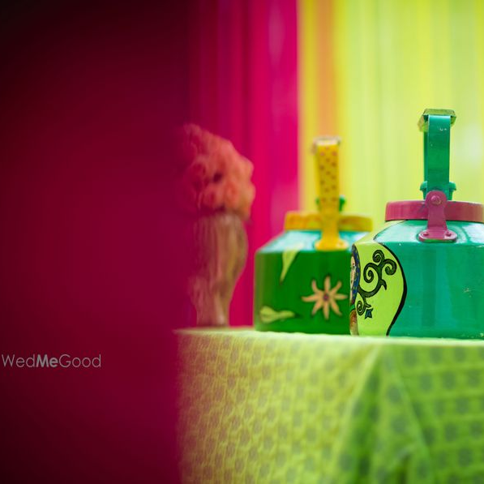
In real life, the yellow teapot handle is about 4.1 inches long.
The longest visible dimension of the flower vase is 5.0 inches.
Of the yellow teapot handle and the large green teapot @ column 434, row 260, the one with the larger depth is the yellow teapot handle.
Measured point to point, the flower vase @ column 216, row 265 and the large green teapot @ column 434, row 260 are 15.2 inches apart.
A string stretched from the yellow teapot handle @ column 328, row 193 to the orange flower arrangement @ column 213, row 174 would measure 7.6 inches.
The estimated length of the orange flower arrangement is 4.7 inches.
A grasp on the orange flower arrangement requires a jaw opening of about 3.3 inches.
